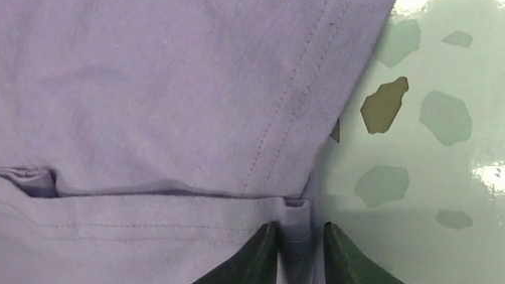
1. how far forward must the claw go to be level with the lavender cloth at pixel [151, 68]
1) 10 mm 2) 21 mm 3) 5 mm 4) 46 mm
4
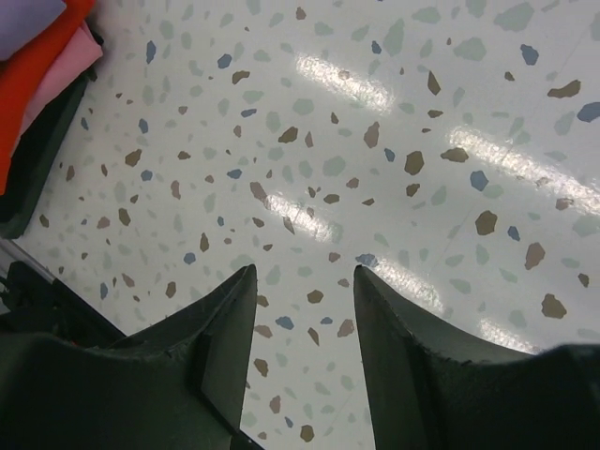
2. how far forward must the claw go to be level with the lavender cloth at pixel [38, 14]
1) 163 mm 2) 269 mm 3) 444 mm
2
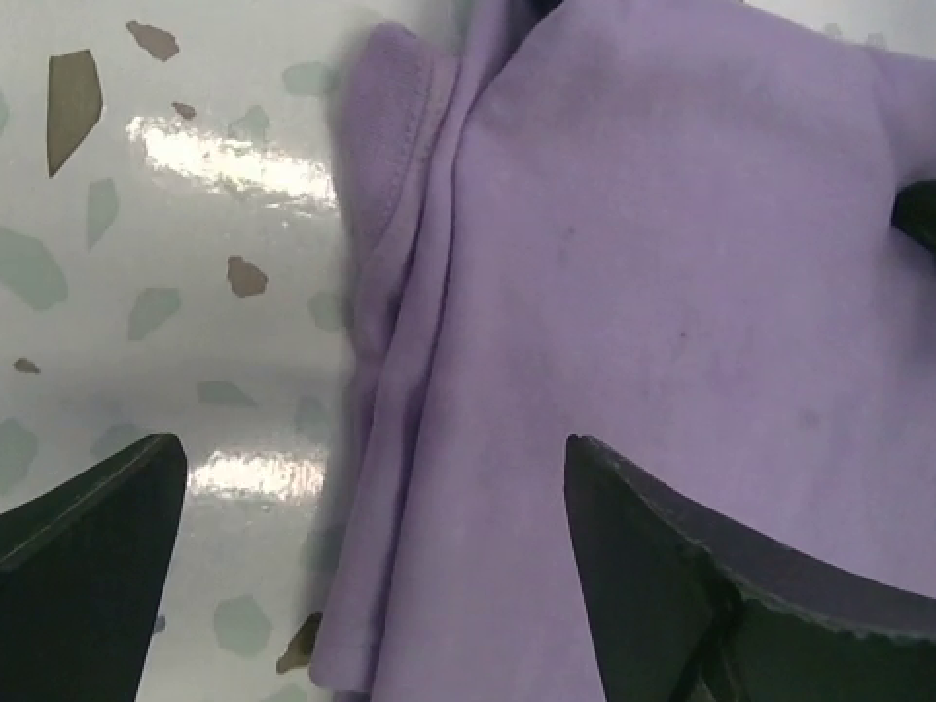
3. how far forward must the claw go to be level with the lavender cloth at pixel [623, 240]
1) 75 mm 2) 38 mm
1
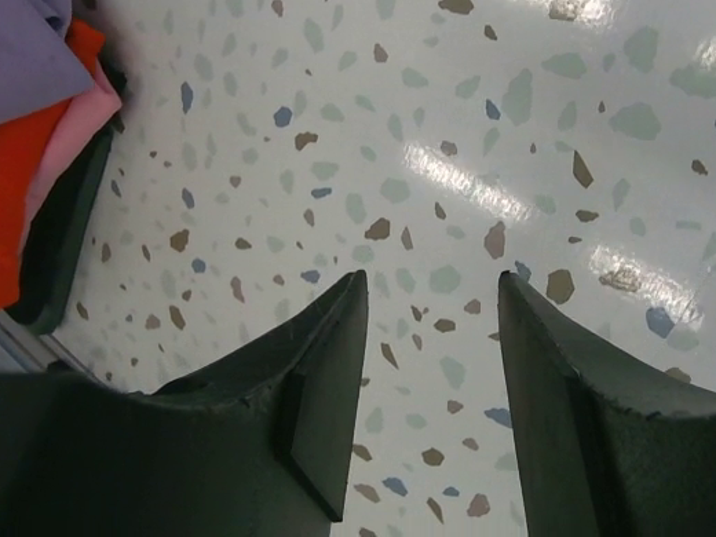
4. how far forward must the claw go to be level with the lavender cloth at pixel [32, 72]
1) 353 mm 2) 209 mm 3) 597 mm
2
